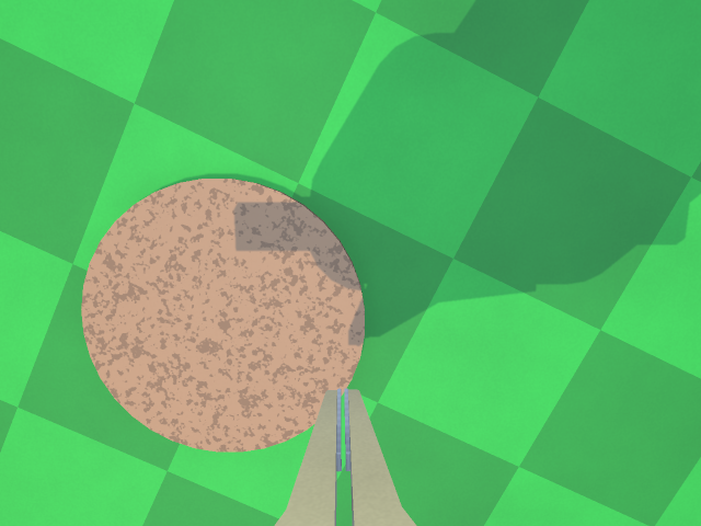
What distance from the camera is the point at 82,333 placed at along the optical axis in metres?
0.139

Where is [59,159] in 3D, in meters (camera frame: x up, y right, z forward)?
(0.032, -0.089, 0.131)

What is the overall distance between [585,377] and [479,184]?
0.074 metres

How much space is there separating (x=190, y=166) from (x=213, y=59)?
3.2 centimetres

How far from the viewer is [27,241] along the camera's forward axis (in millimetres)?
134

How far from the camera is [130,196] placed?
0.132 meters

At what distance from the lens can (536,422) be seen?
144 mm

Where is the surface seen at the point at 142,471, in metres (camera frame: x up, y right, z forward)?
(-0.072, -0.072, 0.147)

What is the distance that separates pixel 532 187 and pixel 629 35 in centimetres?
5.1

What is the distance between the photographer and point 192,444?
14.1 cm

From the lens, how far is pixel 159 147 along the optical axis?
130mm

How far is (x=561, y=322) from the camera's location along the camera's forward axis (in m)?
0.138

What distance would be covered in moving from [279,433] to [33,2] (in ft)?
0.491

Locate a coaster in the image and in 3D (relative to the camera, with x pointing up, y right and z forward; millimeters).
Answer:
(222, 315), at (-16, -40, 134)

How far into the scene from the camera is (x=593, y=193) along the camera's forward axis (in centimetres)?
13.2
